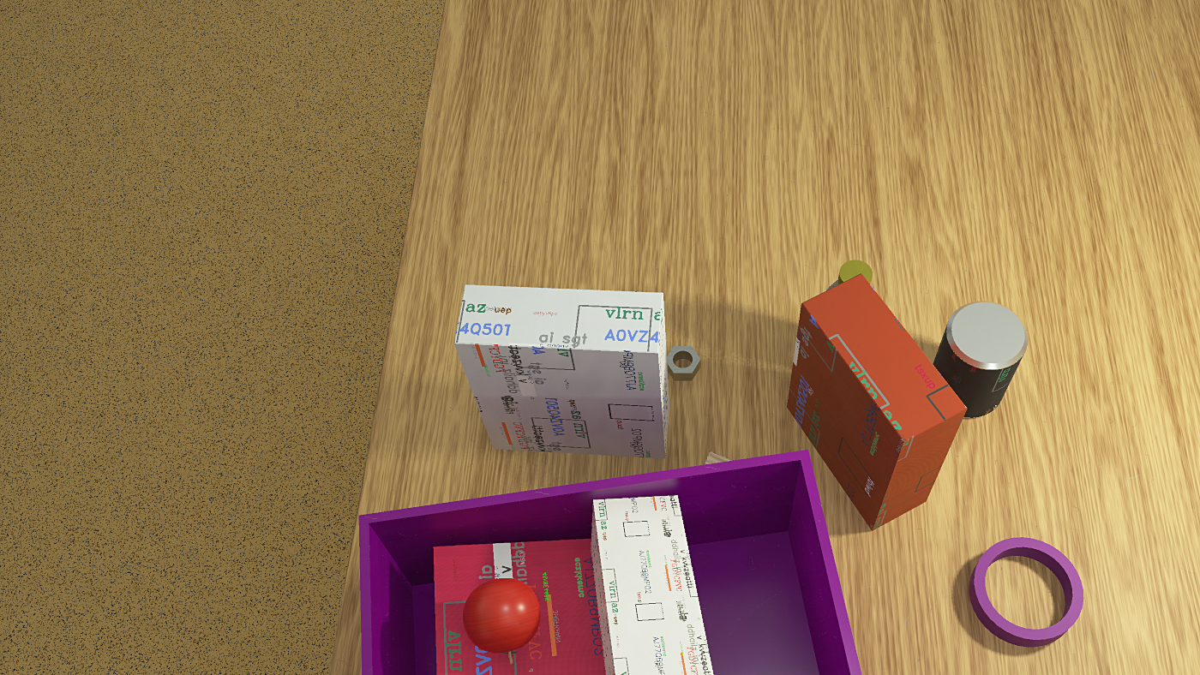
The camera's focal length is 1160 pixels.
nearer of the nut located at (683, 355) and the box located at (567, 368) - The box
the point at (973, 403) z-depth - 1.122 m
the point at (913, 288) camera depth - 1.235 m
